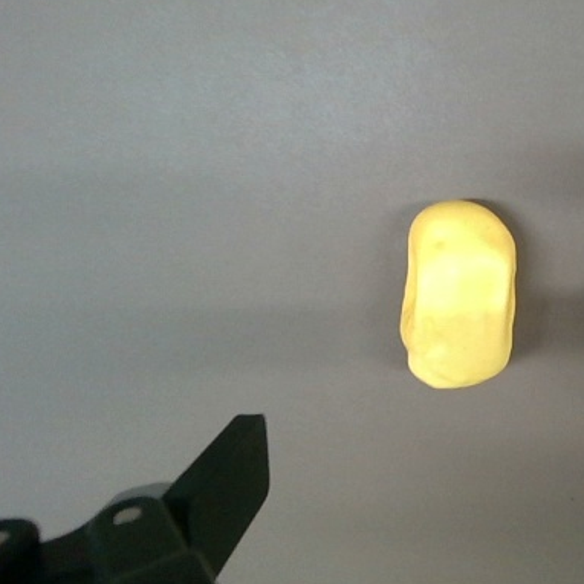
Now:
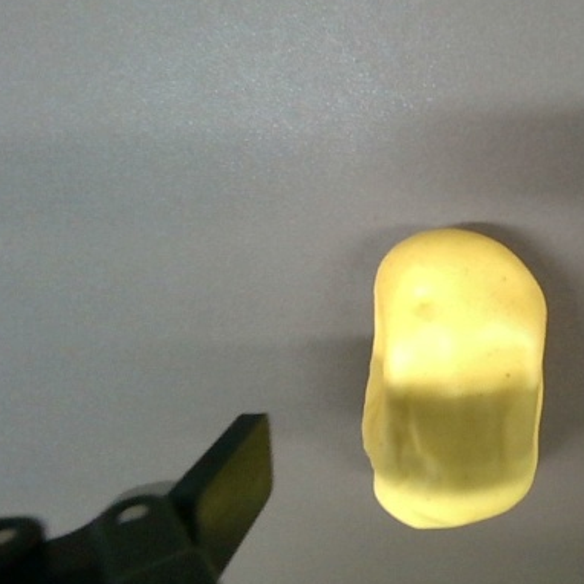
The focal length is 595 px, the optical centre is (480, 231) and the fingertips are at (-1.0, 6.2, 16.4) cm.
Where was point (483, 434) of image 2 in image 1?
[477, 327]
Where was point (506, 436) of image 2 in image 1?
[490, 328]
